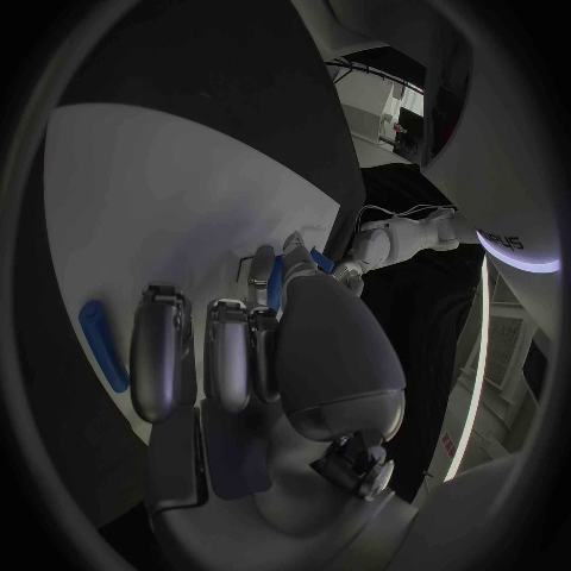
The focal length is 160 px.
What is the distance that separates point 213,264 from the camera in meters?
0.109

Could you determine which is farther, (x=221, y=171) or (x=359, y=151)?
(x=359, y=151)

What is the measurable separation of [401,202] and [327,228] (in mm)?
1199

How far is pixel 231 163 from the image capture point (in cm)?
8.5

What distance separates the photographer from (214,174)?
3.12 inches

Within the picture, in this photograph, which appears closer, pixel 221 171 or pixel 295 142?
pixel 221 171

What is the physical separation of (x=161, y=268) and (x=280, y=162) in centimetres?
10.7

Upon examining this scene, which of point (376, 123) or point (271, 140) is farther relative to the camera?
point (376, 123)

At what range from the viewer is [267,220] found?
138 millimetres

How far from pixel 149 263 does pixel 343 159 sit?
0.280 meters

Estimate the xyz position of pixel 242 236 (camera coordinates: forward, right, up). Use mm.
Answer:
(122, -30, 31)

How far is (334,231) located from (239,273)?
312mm

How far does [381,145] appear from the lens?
45.05 inches

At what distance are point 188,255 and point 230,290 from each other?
5.3 centimetres

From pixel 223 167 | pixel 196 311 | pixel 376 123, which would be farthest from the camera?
pixel 376 123

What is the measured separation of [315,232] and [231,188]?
0.174 m

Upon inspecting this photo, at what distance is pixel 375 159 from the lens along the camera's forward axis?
1138 millimetres

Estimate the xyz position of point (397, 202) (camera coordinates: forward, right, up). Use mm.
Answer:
(1015, 932, 523)

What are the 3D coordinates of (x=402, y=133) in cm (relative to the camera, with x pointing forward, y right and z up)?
(97.2, 112.7, 111.9)

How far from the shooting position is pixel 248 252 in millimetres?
136

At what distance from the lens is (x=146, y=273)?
0.070m

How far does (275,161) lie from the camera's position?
0.112 m

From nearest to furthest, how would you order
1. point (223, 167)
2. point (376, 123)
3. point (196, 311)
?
1. point (223, 167)
2. point (196, 311)
3. point (376, 123)
